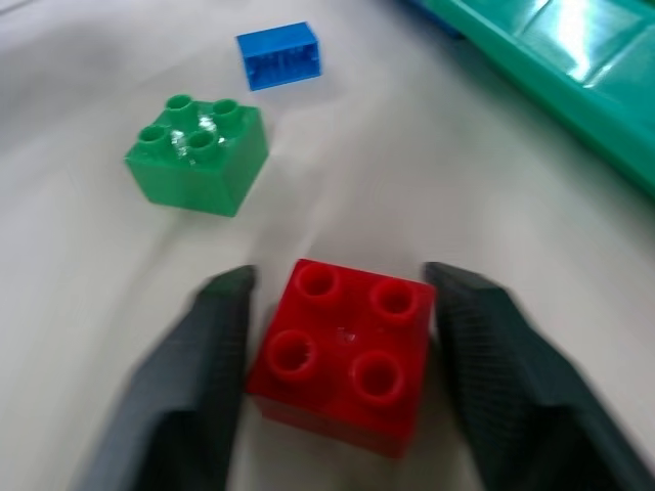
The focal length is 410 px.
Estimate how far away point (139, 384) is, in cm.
6.8
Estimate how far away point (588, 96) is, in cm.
10.4
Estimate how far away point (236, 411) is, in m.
0.089
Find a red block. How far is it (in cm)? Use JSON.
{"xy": [347, 353], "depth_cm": 8.0}
